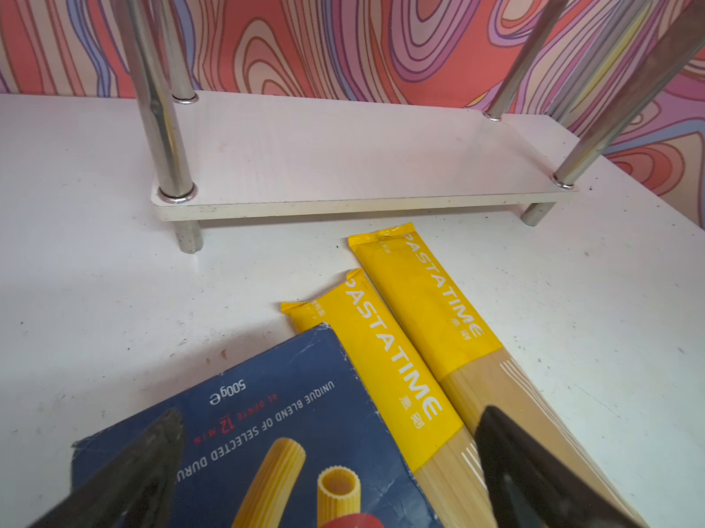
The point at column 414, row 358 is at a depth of two hundred fifty millimetres.
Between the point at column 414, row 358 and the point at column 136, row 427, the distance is one hundred ninety-two millimetres.
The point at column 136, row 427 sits one hundred thirty-six millimetres from the camera.
